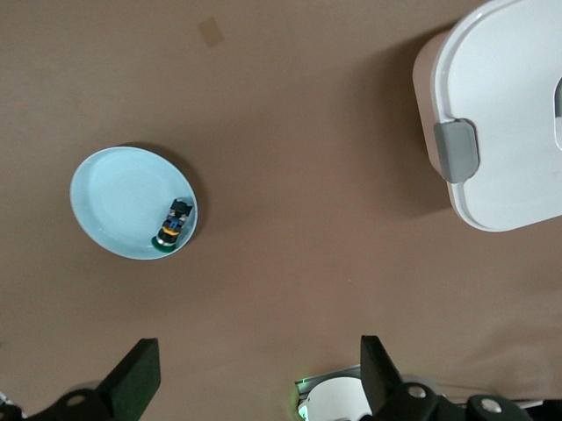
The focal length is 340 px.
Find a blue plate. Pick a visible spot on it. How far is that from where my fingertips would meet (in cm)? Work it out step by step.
Where the fingertips would meet: at (262, 342), depth ~ 16.4 cm
Blue plate: at (126, 188), depth ~ 51.1 cm
Forward = object depth - fingertip depth = 51.1 - 16.4 = 34.7 cm
Right of the fingertips ~ -22.7 cm
Down from the fingertips ~ -10.2 cm
Distance = sqrt(forward**2 + right**2 + down**2) = sqrt(34.7**2 + (-22.7)**2 + (-10.2)**2) = 42.7 cm
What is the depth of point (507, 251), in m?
0.571
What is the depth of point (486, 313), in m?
0.627
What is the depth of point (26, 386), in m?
0.688
